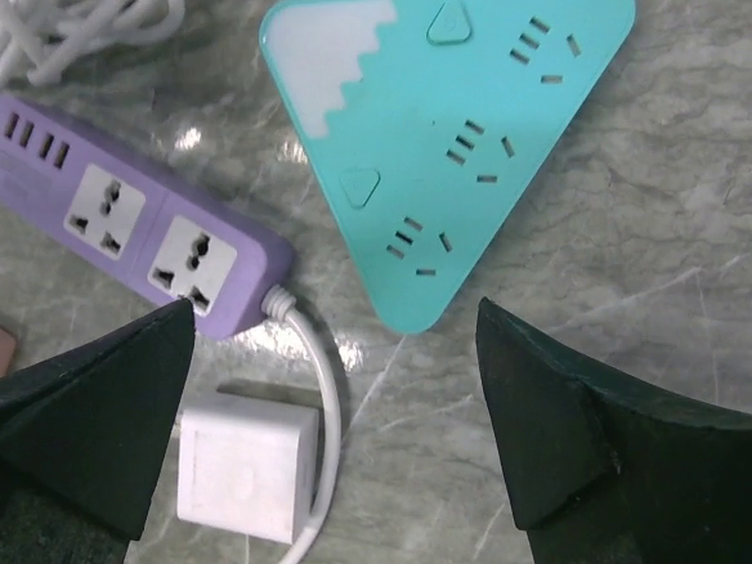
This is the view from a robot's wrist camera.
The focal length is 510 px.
Q1. From the camera's view, can you rule out the purple power strip at pixel x=135, y=231 being to the left of the teal triangular socket block at pixel x=469, y=139? Format: JSON
A1. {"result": "no"}

Q2. A sideways reach starts at the teal triangular socket block at pixel x=469, y=139 and ends at the purple power strip at pixel x=135, y=231. Which image direction is that, left or right? Format: JSON
A2. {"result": "left"}

